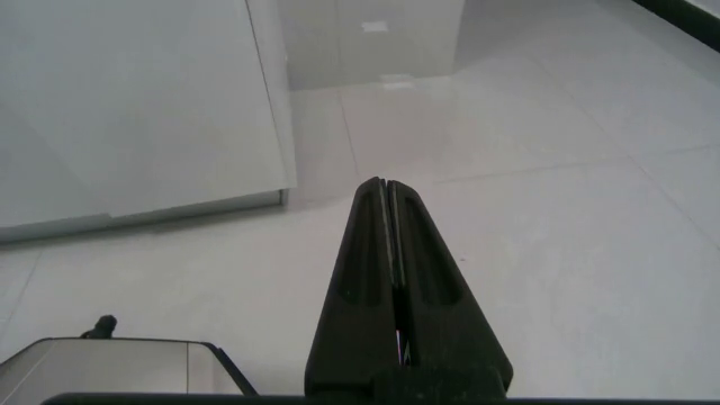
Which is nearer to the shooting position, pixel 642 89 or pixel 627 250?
pixel 627 250

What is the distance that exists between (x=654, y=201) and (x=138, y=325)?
50.06 inches

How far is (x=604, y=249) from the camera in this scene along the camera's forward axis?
85.2cm

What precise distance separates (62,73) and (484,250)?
875 mm

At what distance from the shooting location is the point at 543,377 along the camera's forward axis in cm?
67.6

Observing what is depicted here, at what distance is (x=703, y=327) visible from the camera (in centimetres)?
73.3

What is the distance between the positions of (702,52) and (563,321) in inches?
55.67

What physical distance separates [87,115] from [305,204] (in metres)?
0.493

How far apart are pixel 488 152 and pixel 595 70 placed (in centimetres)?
67.7

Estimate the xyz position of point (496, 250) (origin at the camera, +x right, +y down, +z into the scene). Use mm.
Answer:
(328, 111, 855)

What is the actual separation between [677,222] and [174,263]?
4.044ft

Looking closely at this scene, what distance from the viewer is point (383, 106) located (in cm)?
122.5

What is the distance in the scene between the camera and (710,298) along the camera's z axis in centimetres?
77.2

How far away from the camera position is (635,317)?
29.30 inches

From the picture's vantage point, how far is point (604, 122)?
45.57 inches

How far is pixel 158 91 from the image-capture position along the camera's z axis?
0.628 metres

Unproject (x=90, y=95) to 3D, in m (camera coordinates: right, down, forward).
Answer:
(-0.448, -0.182, 0.611)

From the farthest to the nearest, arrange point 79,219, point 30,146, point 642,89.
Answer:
point 642,89, point 79,219, point 30,146

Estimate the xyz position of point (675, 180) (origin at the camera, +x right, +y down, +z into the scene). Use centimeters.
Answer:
(87.6, -6.2, 98.9)

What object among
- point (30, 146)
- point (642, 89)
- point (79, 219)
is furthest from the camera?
point (642, 89)

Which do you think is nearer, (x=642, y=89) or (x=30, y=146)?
(x=30, y=146)

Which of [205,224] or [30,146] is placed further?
[205,224]

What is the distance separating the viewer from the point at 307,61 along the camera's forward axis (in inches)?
49.33
